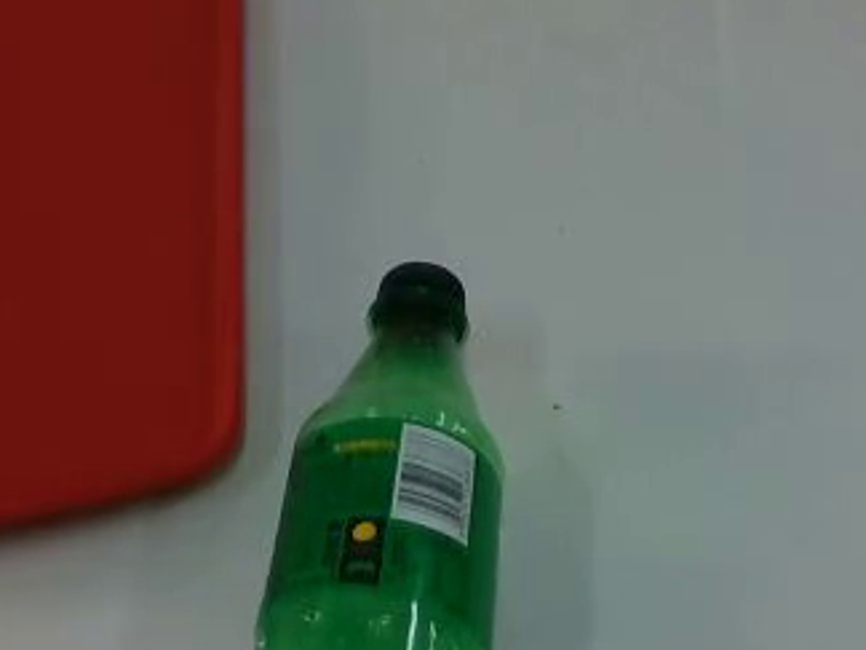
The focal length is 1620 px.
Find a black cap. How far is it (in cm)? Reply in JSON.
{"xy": [420, 295], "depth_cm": 50.7}
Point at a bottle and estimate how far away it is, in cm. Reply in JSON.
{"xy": [378, 605], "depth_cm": 41.0}
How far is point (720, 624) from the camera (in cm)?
47.4
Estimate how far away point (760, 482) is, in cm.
50.7
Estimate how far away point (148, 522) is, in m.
0.507
